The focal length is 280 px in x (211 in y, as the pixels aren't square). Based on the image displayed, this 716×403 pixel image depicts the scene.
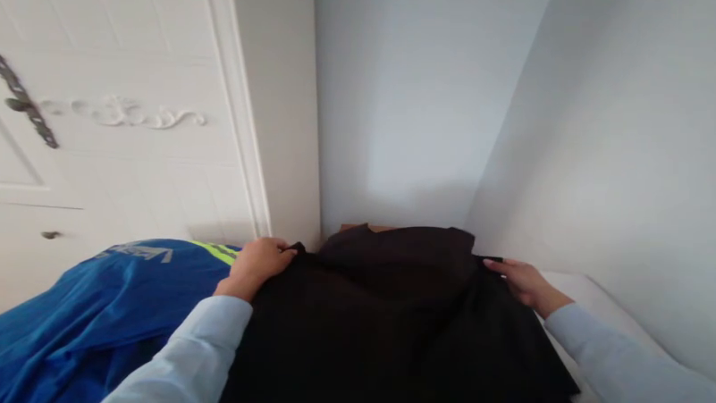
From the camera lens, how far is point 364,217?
55.06 inches

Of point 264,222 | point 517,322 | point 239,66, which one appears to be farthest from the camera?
point 264,222

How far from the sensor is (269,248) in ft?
1.383

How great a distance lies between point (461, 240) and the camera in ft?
1.413

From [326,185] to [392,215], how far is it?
379mm

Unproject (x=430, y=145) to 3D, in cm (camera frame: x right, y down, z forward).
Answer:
(32.6, -32.6, 125.9)

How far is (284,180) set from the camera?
4.153 ft

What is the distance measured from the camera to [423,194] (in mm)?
1347

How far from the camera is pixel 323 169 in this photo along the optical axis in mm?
1353

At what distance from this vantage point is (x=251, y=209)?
2.496 feet

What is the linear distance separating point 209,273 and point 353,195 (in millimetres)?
936

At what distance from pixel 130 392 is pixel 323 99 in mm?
1257

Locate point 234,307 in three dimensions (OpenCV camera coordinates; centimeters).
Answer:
(-13.8, 15.9, 31.1)

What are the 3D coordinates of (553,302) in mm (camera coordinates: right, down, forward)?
(278, 191, 349)

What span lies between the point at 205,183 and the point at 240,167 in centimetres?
11.8

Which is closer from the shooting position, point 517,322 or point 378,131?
point 517,322

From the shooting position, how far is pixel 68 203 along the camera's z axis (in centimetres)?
83.2

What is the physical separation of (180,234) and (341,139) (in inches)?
31.20

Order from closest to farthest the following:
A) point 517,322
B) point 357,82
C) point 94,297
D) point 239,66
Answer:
point 517,322 < point 94,297 < point 239,66 < point 357,82

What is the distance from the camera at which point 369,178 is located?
4.394 feet

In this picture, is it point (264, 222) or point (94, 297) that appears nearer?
point (94, 297)

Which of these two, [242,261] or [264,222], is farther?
[264,222]

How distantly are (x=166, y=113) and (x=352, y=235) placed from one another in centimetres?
54.7
